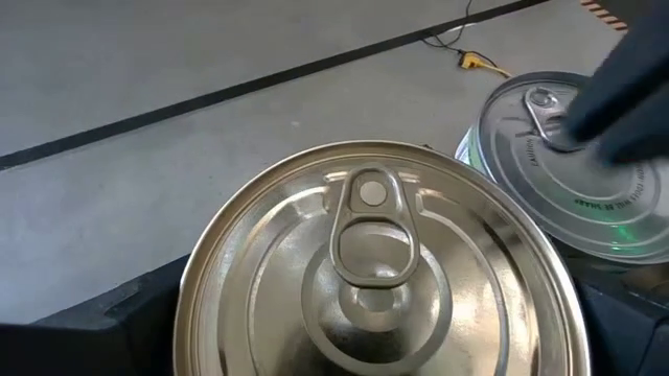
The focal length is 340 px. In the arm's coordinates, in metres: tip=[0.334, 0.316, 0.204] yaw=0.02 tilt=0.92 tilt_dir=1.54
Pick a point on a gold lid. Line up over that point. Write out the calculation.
Gold lid: at (377, 260)
Spot straight below the gripper: (368, 250)
Offset right in the image ≈ -0.002 m
Offset up in the image ≈ -0.012 m
Image right, in the arm's axes = (cos(yaw), sin(yaw)) = (cos(0.02), sin(0.02)) = (1.000, 0.020)
Image up, in the arm's axes = (-sin(yaw), cos(yaw)) = (-0.020, 1.000)
Move = offset right · image right + offset up · image up = -0.002 · (1.000, 0.020) + (-0.012) · (-0.020, 1.000) = (-0.002, -0.012) m
Goal = tip + move = (0.334, 0.316) + (-0.002, -0.012) = (0.332, 0.304) m
Distance to move = √((-0.002)² + (-0.012)²) = 0.012 m
Lined up to begin with (within 0.02 m)? 0.012 < 0.02, so yes
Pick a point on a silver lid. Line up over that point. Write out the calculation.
Silver lid: at (575, 166)
Spot straight below the gripper: (368, 250)
Offset right in the image ≈ 0.082 m
Offset up in the image ≈ 0.035 m
Image right, in the arm's axes = (cos(yaw), sin(yaw)) = (cos(0.02), sin(0.02)) = (1.000, 0.020)
Image up, in the arm's axes = (-sin(yaw), cos(yaw)) = (-0.020, 1.000)
Move = offset right · image right + offset up · image up = 0.082 · (1.000, 0.020) + 0.035 · (-0.020, 1.000) = (0.081, 0.037) m
Goal = tip + move = (0.334, 0.316) + (0.081, 0.037) = (0.415, 0.353) m
Distance to move = √(0.081² + 0.037²) = 0.089 m
Lined up to begin with (within 0.02 m)? 0.089 ≥ 0.02, so no
